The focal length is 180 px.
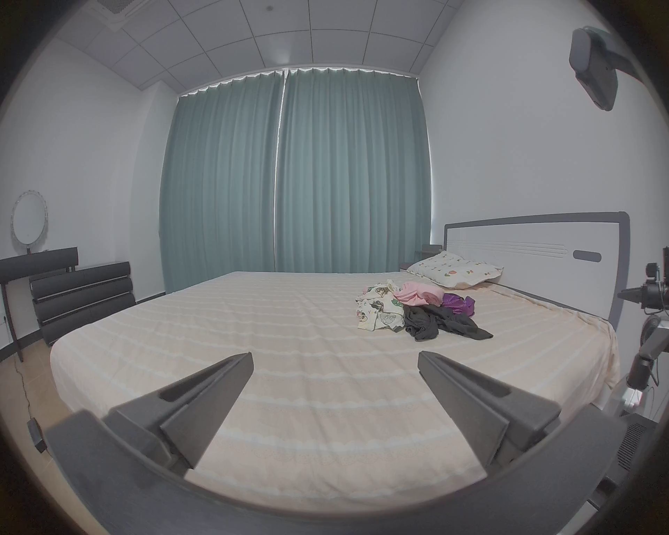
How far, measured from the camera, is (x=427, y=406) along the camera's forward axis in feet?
0.79

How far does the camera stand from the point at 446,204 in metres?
1.53

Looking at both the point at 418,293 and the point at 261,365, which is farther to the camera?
the point at 418,293

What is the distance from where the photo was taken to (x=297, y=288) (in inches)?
39.36

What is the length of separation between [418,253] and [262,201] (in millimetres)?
1801

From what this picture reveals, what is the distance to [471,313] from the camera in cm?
57.3

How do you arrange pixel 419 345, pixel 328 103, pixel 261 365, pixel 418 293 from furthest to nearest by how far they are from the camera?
pixel 328 103 > pixel 418 293 > pixel 419 345 > pixel 261 365

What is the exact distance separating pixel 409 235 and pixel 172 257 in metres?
2.95

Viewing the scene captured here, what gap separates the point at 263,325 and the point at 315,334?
0.18m

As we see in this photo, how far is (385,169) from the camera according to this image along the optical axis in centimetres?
176.3

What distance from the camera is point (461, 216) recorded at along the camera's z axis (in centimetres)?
132.9

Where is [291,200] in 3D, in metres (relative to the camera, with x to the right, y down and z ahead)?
(-0.446, -0.700, 1.793)

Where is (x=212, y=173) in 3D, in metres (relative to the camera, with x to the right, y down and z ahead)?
(-1.416, -1.089, 1.711)

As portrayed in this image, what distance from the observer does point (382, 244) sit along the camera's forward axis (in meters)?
1.90

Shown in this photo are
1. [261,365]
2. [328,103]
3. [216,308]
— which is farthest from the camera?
[328,103]

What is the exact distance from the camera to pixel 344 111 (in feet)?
5.38

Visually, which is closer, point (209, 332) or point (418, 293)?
point (209, 332)

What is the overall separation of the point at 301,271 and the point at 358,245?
26.17 inches

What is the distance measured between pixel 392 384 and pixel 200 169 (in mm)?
2608

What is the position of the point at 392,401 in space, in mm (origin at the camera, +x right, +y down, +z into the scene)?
(103, 236, 265)

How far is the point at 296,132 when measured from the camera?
166.4cm

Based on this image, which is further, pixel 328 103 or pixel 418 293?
pixel 328 103

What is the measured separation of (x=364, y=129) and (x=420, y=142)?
0.66m
